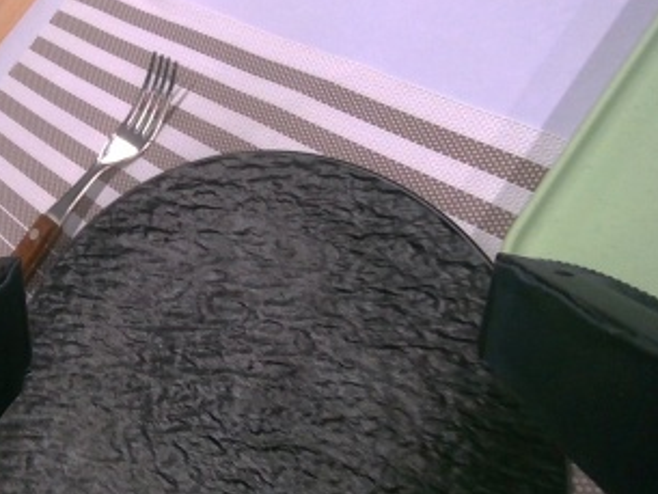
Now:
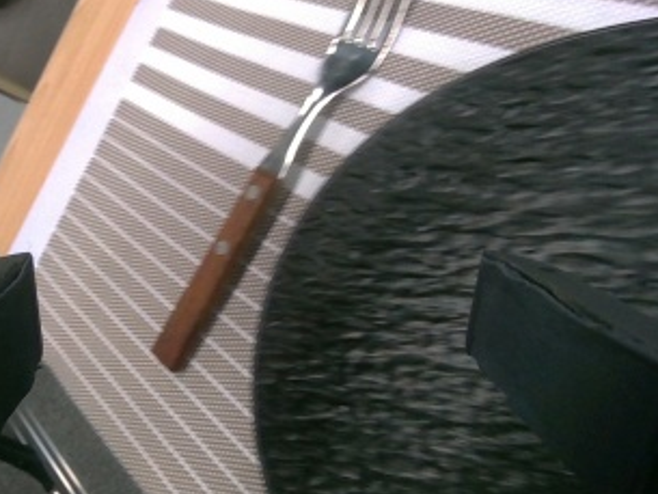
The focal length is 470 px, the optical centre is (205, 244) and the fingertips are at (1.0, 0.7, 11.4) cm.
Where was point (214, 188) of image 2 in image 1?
[12, 226]
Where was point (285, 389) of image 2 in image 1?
[26, 393]
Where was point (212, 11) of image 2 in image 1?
[41, 85]
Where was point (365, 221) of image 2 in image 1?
[103, 264]
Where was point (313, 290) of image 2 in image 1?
[59, 314]
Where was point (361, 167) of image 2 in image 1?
[105, 222]
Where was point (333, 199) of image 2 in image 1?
[84, 245]
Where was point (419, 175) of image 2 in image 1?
[143, 234]
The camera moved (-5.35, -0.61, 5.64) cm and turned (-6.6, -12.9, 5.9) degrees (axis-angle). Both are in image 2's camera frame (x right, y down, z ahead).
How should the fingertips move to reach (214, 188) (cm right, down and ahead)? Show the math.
Same point in image 1: (12, 226)
Lens distortion: small
Corrected for the turn = (12, 226) rotated by (6.6, 12.9, -5.9) degrees = (122, 188)
Parallax in x = 122 − 214 = -92 px
Pixels from centre = 122 − 205 = -83 px
Depth = (focal length × move right − pixels from centre × move ahead) / parallax = (470 × (-5.35) − (-83) × 5.64) / (-92) = (-2514.5 − (-468.12)) / (-92) = -2046.38 / (-92) = 22.2 cm
Right of the camera = (x − centre x) × depth / focal length = (214 − 205) × 22.2 / 470 = 0.4 cm
Down from the camera = (y − centre y) × depth / focal length = (188 − 244) × 22.2 / 470 = -2.6 cm
Offset = (right, down, depth) − fingertips = (0.4, -2.6, 22.2) − (1.0, 0.7, 11.4) = (-0.6, -3.3, 10.8) cm
If I closed now, would that point be between the fingertips? no
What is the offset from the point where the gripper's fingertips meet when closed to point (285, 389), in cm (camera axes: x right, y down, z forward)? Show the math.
Same point in image 1: (26, 393)
Lens distortion: small
Corrected for the turn = (26, 393) rotated by (6.6, 12.9, -5.9) degrees = (155, 340)
Parallax in x = 155 − 285 = -130 px
Pixels from centre = 155 − 205 = -50 px
Depth = (focal length × move right − pixels from centre × move ahead) / parallax = (470 × (-5.35) − (-50) × 5.64) / (-130) = (-2514.5 − (-282)) / (-130) = -2232.5 / (-130) = 17.2 cm
Right of the camera = (x − centre x) × depth / focal length = (285 − 205) × 17.2 / 470 = 2.9 cm
Down from the camera = (y − centre y) × depth / focal length = (389 − 244) × 17.2 / 470 = 5.3 cm
Offset = (right, down, depth) − fingertips = (2.9, 5.3, 17.2) − (1.0, 0.7, 11.4) = (1.9, 4.6, 5.8) cm
If I closed now, would that point be between the fingertips? no
